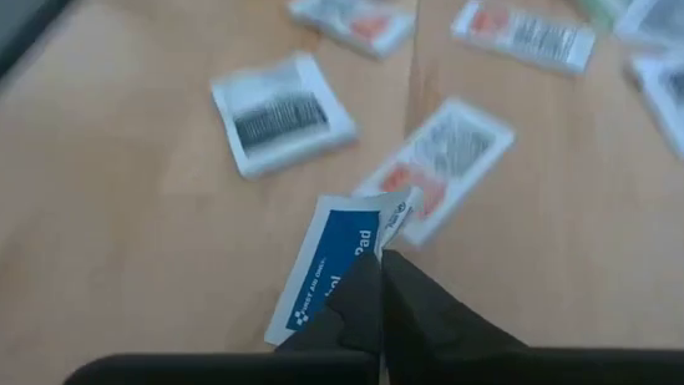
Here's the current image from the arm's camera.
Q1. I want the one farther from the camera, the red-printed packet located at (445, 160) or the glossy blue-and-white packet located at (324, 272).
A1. red-printed packet

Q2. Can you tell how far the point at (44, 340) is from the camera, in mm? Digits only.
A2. 123

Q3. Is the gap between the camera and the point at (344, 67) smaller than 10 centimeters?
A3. No.

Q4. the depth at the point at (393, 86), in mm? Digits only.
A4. 177

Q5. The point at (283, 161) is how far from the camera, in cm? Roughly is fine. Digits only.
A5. 16

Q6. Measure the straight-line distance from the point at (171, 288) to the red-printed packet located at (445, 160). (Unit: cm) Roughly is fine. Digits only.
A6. 11

